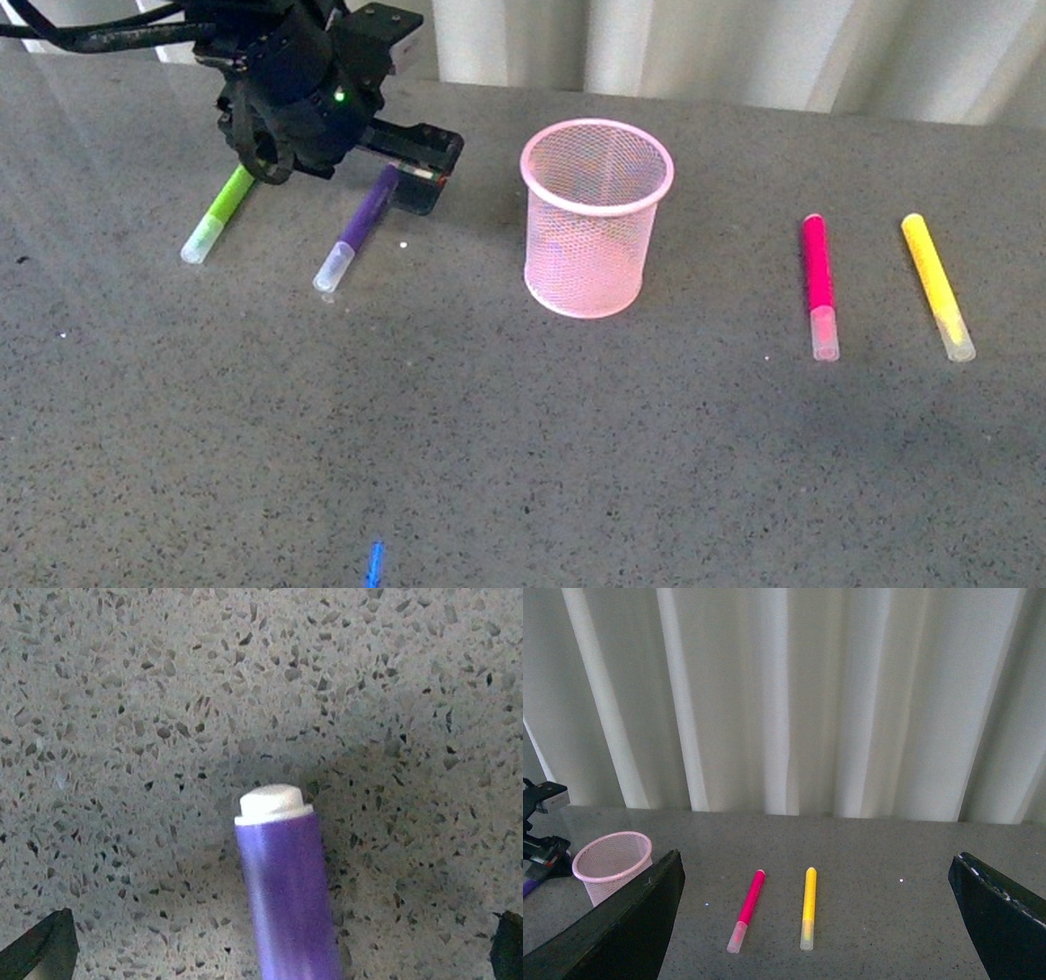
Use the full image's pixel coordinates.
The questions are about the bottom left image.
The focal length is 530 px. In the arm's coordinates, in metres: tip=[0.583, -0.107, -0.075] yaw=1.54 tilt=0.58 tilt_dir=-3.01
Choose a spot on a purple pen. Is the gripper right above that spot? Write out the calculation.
Purple pen: at (296, 959)
Going straight down, the gripper lands at: (278, 932)
Gap right in the image ~ 0.003 m
Gap up in the image ~ -0.004 m
Image right, in the arm's axes = (cos(yaw), sin(yaw)) = (cos(1.54), sin(1.54)) = (0.031, 1.000)
Image up, in the arm's axes = (-sin(yaw), cos(yaw)) = (-1.000, 0.031)
Move = gap right * image right + gap up * image up = 0.003 * (0.031, 1.000) + (-0.004) * (-1.000, 0.031) = (0.004, 0.003) m
Goal = tip + move = (0.583, -0.107) + (0.004, 0.003) = (0.587, -0.104) m
Distance to move = sqrt(0.004**2 + 0.003**2) = 0.005 m
Lined up (within 0.02 m)? 0.005 < 0.02, so yes
